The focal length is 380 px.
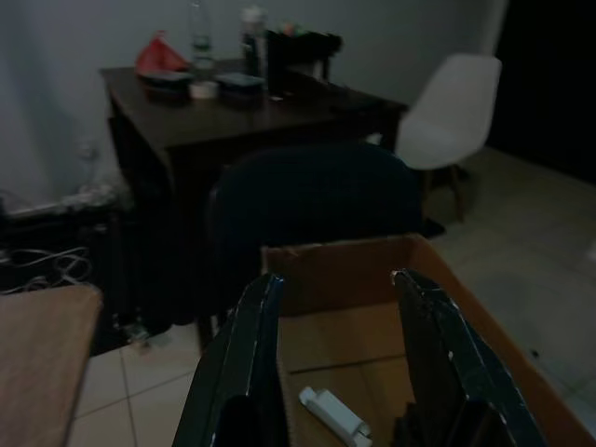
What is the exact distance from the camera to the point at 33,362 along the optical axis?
0.32m

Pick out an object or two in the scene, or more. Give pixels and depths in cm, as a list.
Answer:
- tube (333, 415): 56.8 cm

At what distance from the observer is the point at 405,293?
9.6cm

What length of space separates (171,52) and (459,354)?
150.5cm

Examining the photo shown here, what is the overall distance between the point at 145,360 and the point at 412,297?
1.25 meters

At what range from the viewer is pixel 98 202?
1553 millimetres

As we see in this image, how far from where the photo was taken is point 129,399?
1.06 m

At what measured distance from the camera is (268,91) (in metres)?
1.17

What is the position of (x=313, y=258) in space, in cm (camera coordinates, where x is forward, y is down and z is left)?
(69.1, 6.4, -2.0)

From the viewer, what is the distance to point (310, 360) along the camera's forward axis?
673 mm

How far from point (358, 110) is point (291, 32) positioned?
629mm

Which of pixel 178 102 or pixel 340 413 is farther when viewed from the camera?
pixel 178 102

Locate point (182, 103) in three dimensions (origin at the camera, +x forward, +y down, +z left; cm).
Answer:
(103.6, -32.0, 32.3)

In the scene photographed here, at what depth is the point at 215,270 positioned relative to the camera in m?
0.65

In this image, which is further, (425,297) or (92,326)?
(92,326)

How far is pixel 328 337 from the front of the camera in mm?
717

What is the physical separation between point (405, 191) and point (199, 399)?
706mm

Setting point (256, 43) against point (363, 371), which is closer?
point (363, 371)
